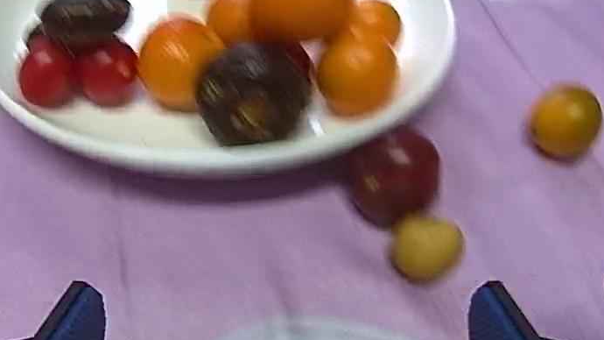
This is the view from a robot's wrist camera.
Query: Is a leftward sweep from the image centre the one that risks meeting the white oval plate at (14, 90)?
A. no
B. yes
Result: B
Query: If a tracker's offset is estimated x minus true x (rightward positive), and it put the estimate on the small yellow fruit at (427, 245) when the truth was the orange-yellow fruit at (565, 121), is the offset positive or negative?
A. negative
B. positive
Result: A
Query: Pushing the orange-yellow fruit at (565, 121) away from the dark red fruit at (395, 173): right or left, camera view?
A. right
B. left
Result: A
Query: Would the white oval plate at (14, 90) be cut away before the middle if you cropped the photo bit by bit from its right side?
A. no
B. yes
Result: A
